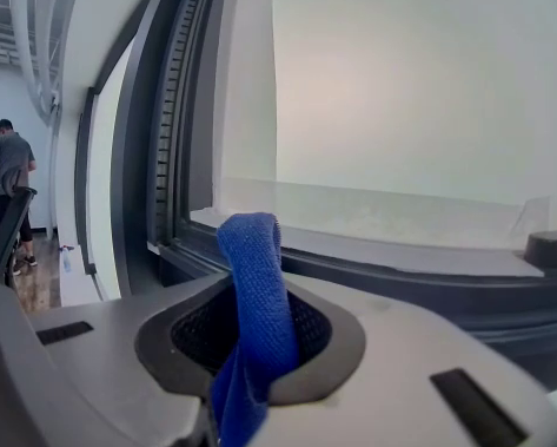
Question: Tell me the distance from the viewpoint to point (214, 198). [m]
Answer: 0.220 meters.

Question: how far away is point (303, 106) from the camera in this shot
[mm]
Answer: 158 millimeters.

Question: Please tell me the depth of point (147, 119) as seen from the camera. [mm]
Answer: 153 millimeters.

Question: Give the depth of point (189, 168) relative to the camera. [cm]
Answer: 18.1 centimeters.

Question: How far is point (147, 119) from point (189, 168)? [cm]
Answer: 8.3 centimeters.

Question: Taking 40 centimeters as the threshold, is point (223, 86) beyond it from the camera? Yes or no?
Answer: No.

